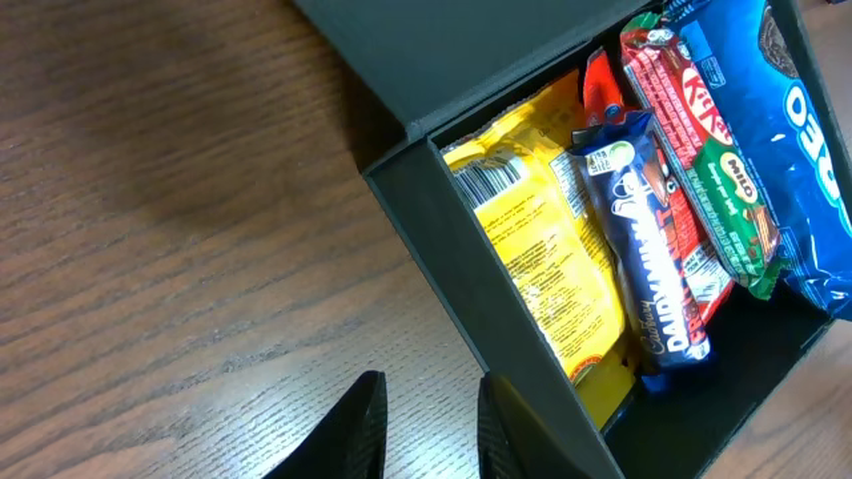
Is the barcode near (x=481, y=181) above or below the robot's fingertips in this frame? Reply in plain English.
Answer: The barcode near (x=481, y=181) appears above the robot's fingertips in the frame.
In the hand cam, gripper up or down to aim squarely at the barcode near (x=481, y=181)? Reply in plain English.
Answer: To point right at the barcode near (x=481, y=181), the image-frame shift for the gripper is up.
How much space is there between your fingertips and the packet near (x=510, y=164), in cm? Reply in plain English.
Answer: The straight-line distance between the gripper tips and the packet near (x=510, y=164) is 12.1 centimeters.
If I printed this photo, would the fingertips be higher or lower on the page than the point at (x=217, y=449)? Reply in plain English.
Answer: In the photo, the fingertips appear higher than the point at (x=217, y=449).
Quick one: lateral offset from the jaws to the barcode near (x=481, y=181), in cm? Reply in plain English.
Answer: The TCP must translate sideways to align with the barcode near (x=481, y=181), by 2.3 centimeters right.
